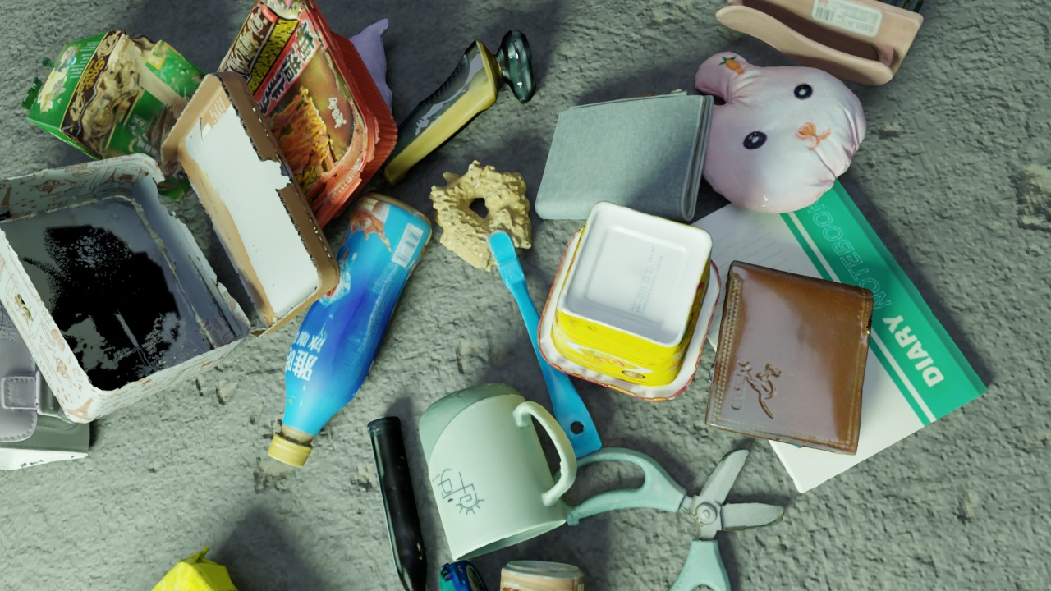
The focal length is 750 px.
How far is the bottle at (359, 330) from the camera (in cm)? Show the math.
Edges: (402, 202), (281, 463)
Real size across the line of sight ≈ 22.8 cm
Size in pixels = sqrt((402 - 281)^2 + (463 - 202)^2) = 288 px
Distance from the camera = focal length * real size / size in pixels = 750 * 22.8 / 288 = 59.4 cm
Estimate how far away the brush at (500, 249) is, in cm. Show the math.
Edges: (490, 166), (576, 457)
Real size across the line of sight ≈ 23.6 cm
Size in pixels = sqrt((576 - 490)^2 + (457 - 166)^2) = 303 px
Distance from the camera = focal length * real size / size in pixels = 750 * 23.6 / 303 = 58.4 cm
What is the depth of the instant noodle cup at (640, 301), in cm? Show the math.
Edges: (663, 217), (606, 387)
Real size across the line of sight ≈ 11.9 cm
Size in pixels = sqrt((663 - 606)^2 + (387 - 217)^2) = 179 px
Distance from the camera = focal length * real size / size in pixels = 750 * 11.9 / 179 = 49.9 cm
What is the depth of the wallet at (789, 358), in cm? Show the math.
Edges: (807, 276), (780, 442)
Real size across the line of sight ≈ 11.8 cm
Size in pixels = sqrt((807 - 780)^2 + (442 - 276)^2) = 168 px
Distance from the camera = focal length * real size / size in pixels = 750 * 11.8 / 168 = 52.7 cm
